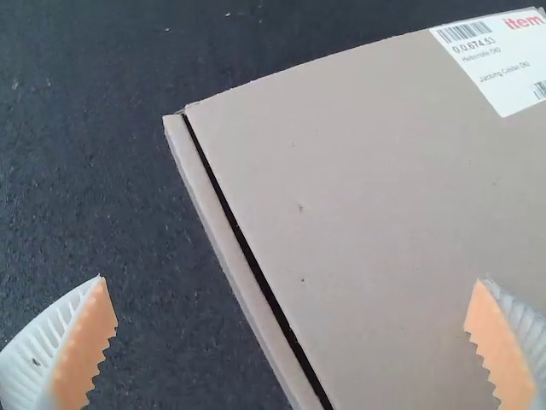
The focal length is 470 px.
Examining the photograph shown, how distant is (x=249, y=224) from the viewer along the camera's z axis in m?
0.130

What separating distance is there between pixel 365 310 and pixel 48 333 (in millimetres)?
86

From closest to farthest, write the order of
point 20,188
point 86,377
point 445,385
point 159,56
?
point 86,377 → point 445,385 → point 20,188 → point 159,56

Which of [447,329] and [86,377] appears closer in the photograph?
[86,377]

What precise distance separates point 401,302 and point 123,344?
0.139 meters

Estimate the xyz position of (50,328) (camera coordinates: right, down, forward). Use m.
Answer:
(-0.059, 0.028, 0.097)

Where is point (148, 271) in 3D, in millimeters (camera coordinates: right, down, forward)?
(-69, 27, 212)

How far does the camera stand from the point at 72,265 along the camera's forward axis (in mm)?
205

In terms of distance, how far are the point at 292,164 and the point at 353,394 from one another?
0.068 m

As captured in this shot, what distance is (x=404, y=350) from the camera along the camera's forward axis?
0.418ft

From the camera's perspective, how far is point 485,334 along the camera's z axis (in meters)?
0.112

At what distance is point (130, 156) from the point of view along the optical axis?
0.219m

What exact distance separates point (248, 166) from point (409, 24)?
0.184 metres

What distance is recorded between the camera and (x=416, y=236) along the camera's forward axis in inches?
5.34

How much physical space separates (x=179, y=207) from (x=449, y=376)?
5.78 inches

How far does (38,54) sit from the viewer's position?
8.59 inches

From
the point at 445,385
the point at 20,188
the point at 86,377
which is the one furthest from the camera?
the point at 20,188

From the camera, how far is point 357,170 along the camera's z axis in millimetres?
138

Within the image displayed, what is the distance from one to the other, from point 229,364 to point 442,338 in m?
0.116

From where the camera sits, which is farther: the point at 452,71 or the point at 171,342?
the point at 171,342

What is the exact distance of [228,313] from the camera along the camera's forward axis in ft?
0.707

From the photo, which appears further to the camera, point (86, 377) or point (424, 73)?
point (424, 73)

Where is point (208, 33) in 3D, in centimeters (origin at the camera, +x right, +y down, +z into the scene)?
(-4.7, -9.8, 23.7)
